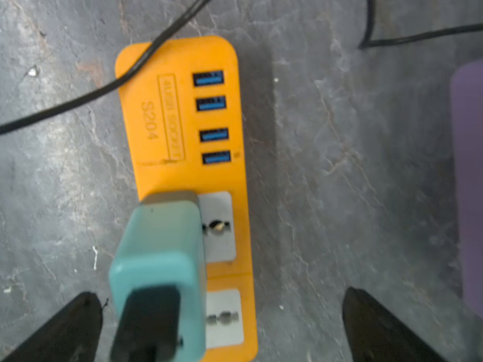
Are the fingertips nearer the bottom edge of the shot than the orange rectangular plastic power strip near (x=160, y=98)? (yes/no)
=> Yes.
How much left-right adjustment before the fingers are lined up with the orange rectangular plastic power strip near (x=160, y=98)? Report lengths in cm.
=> Left 2.3 centimeters.
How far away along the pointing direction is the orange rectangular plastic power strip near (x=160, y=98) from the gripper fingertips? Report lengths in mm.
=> 43 millimeters.
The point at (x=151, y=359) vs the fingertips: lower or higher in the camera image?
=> Lower.
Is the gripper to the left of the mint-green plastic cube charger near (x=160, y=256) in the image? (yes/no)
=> No.
